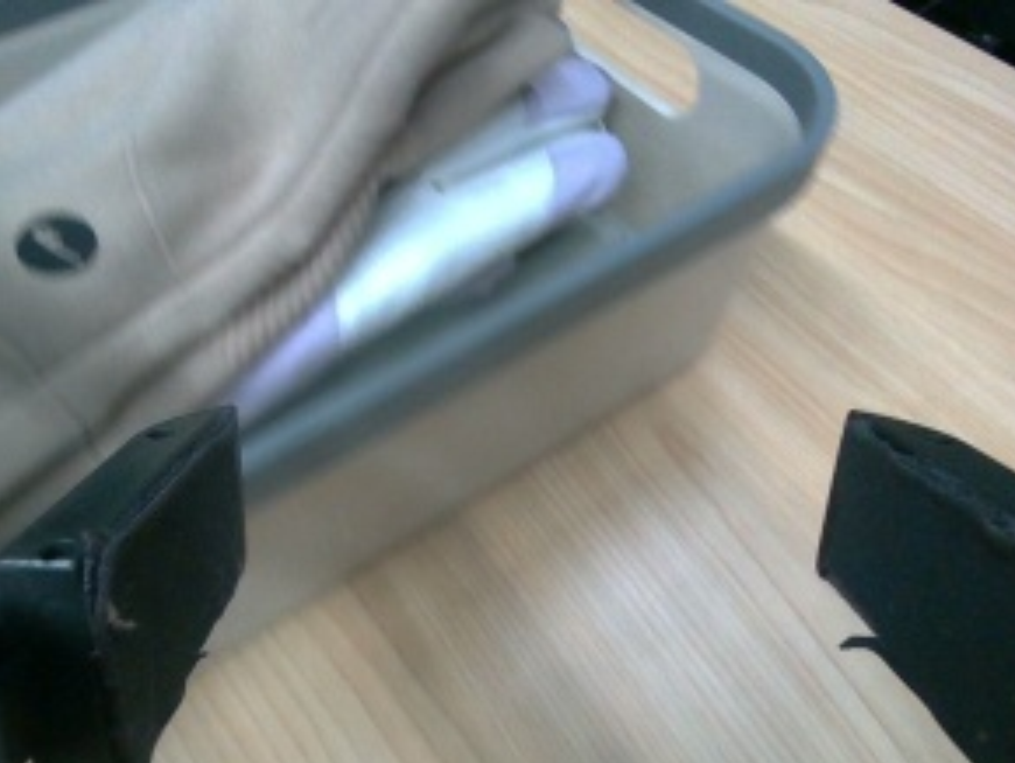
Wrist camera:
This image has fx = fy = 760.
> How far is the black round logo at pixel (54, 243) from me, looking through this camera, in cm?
16 centimeters
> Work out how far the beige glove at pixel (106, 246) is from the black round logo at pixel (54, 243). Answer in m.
0.01 meters
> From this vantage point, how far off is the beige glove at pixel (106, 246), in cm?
16 centimeters
